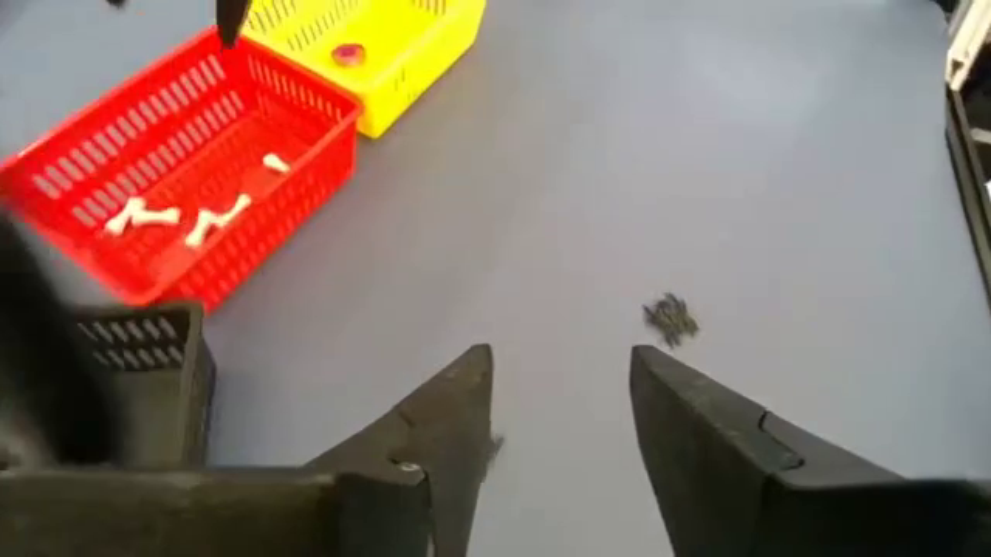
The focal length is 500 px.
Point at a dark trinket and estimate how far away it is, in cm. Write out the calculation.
Position in the image: (669, 316)
Endpoints: (658, 299), (682, 341)
Apparent size = √((682 − 658)² + (341 − 299)²) = 48 px
Physical size ≈ 2.8 cm
Depth = focal length × physical size ÷ apparent size = 500 × 2.8 ÷ 48 = 29.2 cm
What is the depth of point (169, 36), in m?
0.363
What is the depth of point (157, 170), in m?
0.300
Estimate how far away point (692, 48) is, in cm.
40.2
